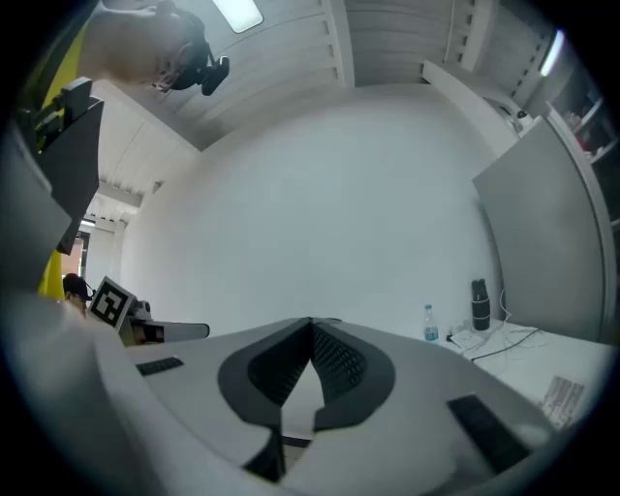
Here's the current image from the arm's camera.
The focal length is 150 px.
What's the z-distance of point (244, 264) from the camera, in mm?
Roughly 823 mm.

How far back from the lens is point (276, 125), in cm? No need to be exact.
Point (276, 125) sits about 100 cm away.

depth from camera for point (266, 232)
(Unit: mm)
Estimated at 822 mm.

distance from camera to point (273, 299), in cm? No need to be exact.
74 cm or so.

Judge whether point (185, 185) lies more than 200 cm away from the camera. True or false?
False.

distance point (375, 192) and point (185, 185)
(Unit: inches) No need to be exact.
71 in

